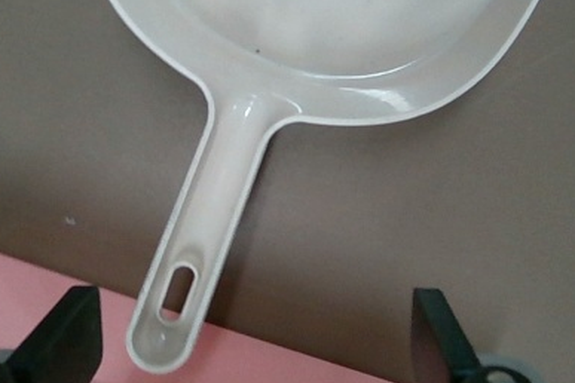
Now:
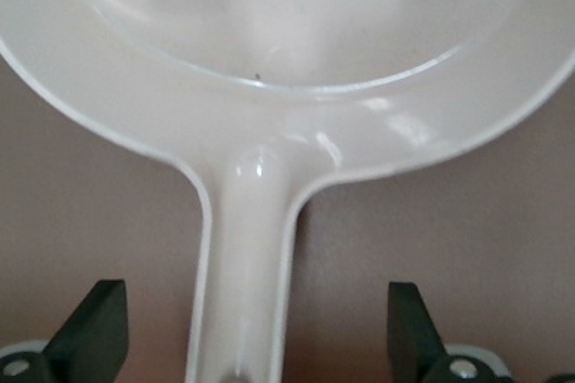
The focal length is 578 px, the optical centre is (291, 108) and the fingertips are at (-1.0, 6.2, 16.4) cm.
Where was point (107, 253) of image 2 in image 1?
[104, 160]
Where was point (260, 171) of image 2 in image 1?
[249, 111]
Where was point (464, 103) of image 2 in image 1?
[400, 97]
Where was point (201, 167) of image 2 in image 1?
[213, 89]
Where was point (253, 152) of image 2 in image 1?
[247, 95]
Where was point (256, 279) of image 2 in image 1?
[227, 183]
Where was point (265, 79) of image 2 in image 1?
[262, 54]
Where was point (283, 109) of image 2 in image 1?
[271, 76]
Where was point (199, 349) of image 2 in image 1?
[176, 223]
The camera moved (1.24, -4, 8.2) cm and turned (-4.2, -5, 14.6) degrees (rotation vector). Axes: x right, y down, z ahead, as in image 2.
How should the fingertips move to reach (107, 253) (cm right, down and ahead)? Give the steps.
Same point in image 1: (104, 160)
Lens distortion: small
Corrected for the turn = (104, 160) rotated by (4.2, 5, -14.6) degrees = (172, 155)
Shift in y = 155 - 253 = -98 px
Pixels from centre = 155 - 108 = 47 px
Depth = (focal length * move down - pixels from centre * move ahead) / shift = (578 * (-4) - 47 * 8.2) / (-98) = (-2312 - 385.4) / (-98) = -2697.4 / (-98) = 27.5 cm
Right of the camera = (x - centre x) * depth / focal length = (107 - 291) * 27.5 / 578 = -8.8 cm
Down from the camera = (y - centre y) * depth / focal length = (253 - 108) * 27.5 / 578 = 6.9 cm
From the fingertips = (right, down, depth) - fingertips = (-8.8, 6.9, 27.5) - (-1.0, 6.2, 16.4) = (-7.8, 0.7, 11.1) cm
Between the fingers? no
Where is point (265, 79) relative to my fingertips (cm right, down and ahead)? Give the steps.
Same point in image 1: (262, 54)
Lens distortion: small
Corrected for the turn = (262, 54) rotated by (4.2, 5, -14.6) degrees = (294, 14)
Shift in y = 14 - 79 = -65 px
Pixels from centre = 14 - 108 = -94 px
Depth = (focal length * move down - pixels from centre * move ahead) / shift = (578 * (-4) - (-94) * 8.2) / (-65) = (-2312 - (-770.8)) / (-65) = -1541.2 / (-65) = 23.7 cm
Right of the camera = (x - centre x) * depth / focal length = (265 - 291) * 23.7 / 578 = -1.1 cm
Down from the camera = (y - centre y) * depth / focal length = (79 - 108) * 23.7 / 578 = -1.2 cm
From the fingertips = (right, down, depth) - fingertips = (-1.1, -1.2, 23.7) - (-1.0, 6.2, 16.4) = (-0.1, -7.4, 7.3) cm
Between the fingers? no
